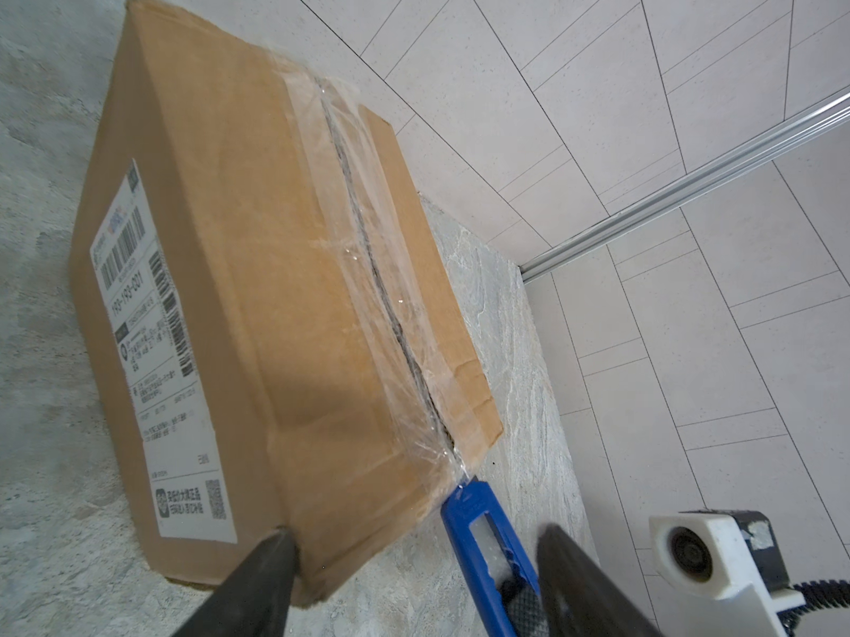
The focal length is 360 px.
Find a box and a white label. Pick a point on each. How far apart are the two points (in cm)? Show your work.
Box: at (292, 383), depth ≈ 10.2 cm
White label: at (133, 275), depth ≈ 13.4 cm
Gap in the image plane ≈ 7.9 cm
Depth gap = 13.4 - 10.2 = 3.2 cm
Distance = sqrt(gap in the image plane^2 + depth gap^2) = sqrt(7.9^2 + 3.2^2) = 8.5 cm
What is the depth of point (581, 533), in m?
0.589
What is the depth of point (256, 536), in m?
0.101
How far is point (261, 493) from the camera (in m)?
0.096
